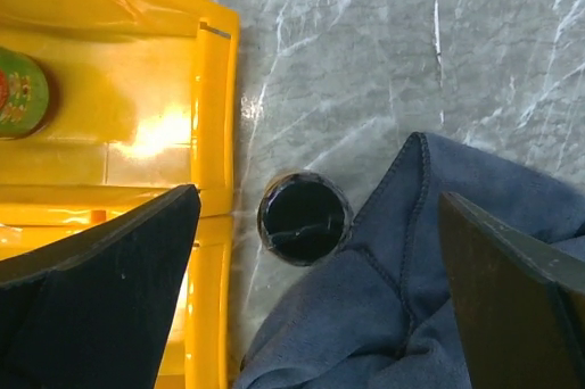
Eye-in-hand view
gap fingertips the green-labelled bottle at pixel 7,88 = 180mm
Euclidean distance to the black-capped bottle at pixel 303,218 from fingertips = 45mm
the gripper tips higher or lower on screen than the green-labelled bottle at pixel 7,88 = lower
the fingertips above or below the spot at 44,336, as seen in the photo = above
